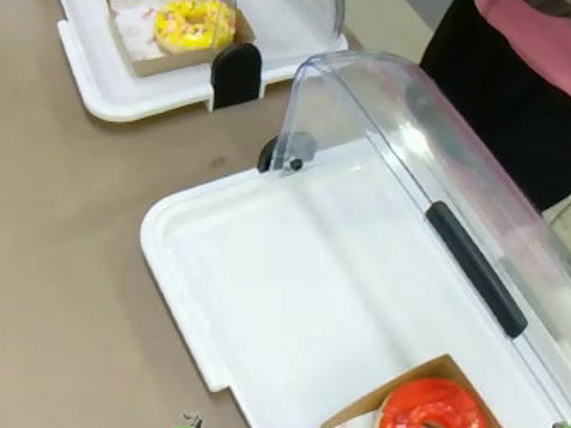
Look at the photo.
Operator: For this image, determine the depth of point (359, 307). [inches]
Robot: Depth: 21.0 in.
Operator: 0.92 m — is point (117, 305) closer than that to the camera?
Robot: Yes
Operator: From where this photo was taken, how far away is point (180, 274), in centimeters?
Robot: That's 52.7 cm.
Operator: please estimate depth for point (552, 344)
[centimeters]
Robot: I'd say 33.0 cm.
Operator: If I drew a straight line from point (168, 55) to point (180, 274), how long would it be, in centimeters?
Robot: Close to 25.4 cm.
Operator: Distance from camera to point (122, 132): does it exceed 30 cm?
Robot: Yes
